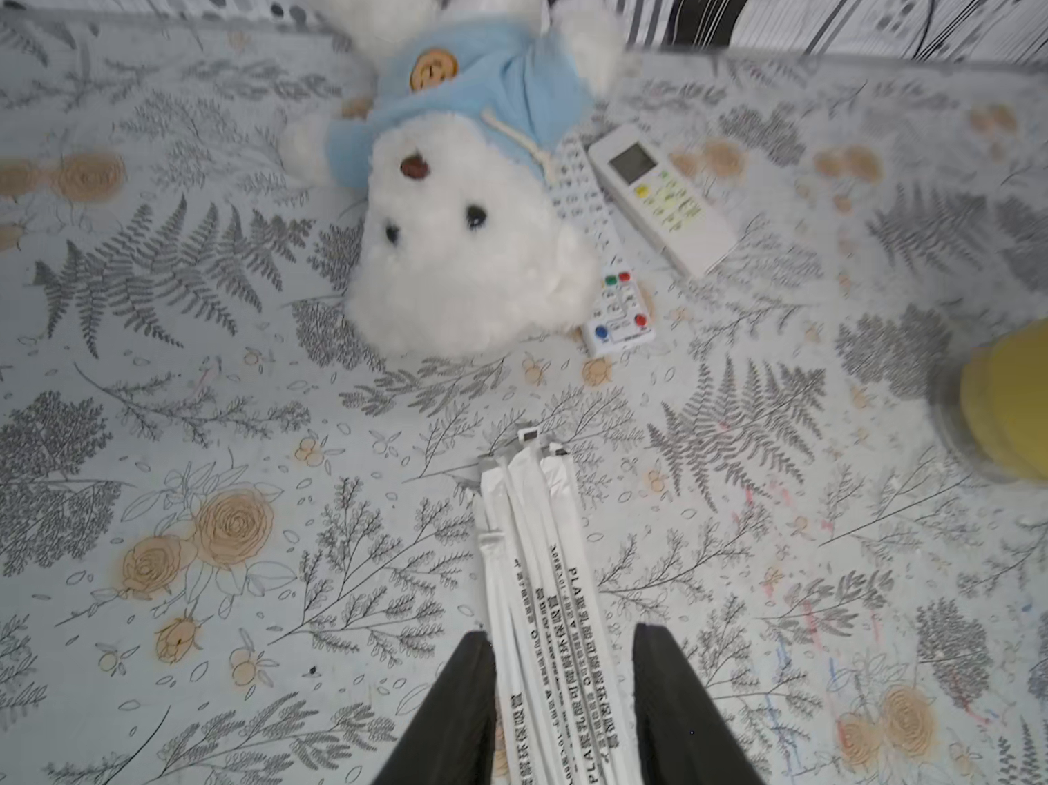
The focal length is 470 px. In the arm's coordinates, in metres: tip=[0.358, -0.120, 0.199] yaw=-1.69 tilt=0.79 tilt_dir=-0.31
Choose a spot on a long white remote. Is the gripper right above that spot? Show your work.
Long white remote: pixel (659, 200)
Going straight down, the gripper lands at: (502, 577)
Error right in the image ≈ 0.114 m
Error up in the image ≈ 0.253 m
Image right, in the arm's axes = (cos(yaw), sin(yaw)) = (cos(-1.69), sin(-1.69)) = (-0.119, -0.993)
Image up, in the arm's axes = (-sin(yaw), cos(yaw)) = (0.993, -0.119)
Move = error right × image right + error up × image up = 0.114 × (-0.119, -0.993) + 0.253 × (0.993, -0.119) = (0.238, -0.143) m
New position = tip + move = (0.358, -0.120) + (0.238, -0.143) = (0.596, -0.263) m
Distance to move = √(0.238² + (-0.143)²) = 0.278 m
Lined up (within 0.02 m)? 0.278 ≥ 0.02, so no
